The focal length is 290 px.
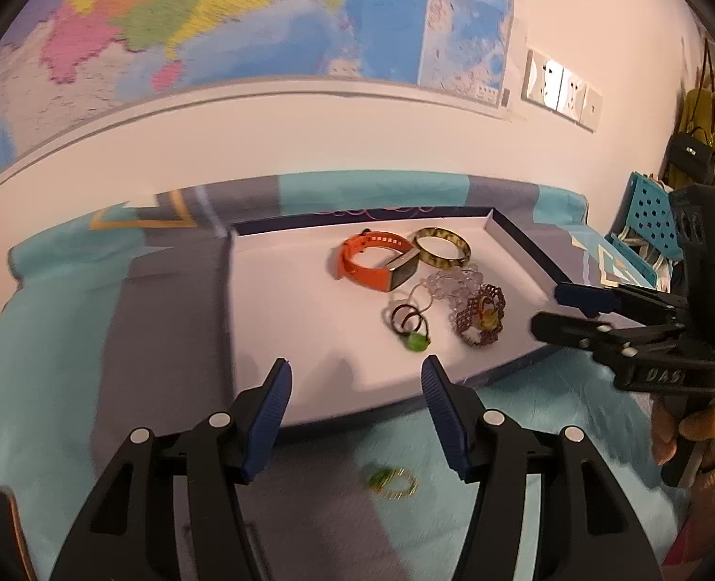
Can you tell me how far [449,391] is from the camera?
90mm

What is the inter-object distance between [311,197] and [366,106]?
123mm

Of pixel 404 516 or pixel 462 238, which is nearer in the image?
pixel 404 516

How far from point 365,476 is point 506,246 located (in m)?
0.29

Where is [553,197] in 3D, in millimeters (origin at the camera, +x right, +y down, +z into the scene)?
(366, -174, 429)

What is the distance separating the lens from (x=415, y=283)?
244 mm

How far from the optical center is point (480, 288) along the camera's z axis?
23.0cm

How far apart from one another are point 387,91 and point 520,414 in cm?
33.6

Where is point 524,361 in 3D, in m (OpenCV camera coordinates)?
(0.114, 0.048, 0.169)

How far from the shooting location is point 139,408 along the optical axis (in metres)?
0.13

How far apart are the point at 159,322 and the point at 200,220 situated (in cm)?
14.0

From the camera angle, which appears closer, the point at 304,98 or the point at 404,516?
the point at 404,516

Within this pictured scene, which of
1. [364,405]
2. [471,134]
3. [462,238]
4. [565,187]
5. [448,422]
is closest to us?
[448,422]

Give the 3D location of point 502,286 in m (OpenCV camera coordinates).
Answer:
(0.140, -0.004, 0.255)

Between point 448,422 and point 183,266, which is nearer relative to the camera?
point 448,422

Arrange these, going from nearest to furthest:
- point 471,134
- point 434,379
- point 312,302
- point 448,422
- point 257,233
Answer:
point 448,422, point 434,379, point 312,302, point 257,233, point 471,134

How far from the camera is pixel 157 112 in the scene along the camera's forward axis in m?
0.20

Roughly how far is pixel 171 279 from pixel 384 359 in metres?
0.20

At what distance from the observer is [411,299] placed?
0.23 metres

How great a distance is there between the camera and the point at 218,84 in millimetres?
209

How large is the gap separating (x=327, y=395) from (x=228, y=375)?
6.5cm

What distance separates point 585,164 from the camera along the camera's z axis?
42.2 cm

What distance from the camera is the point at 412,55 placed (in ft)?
0.80
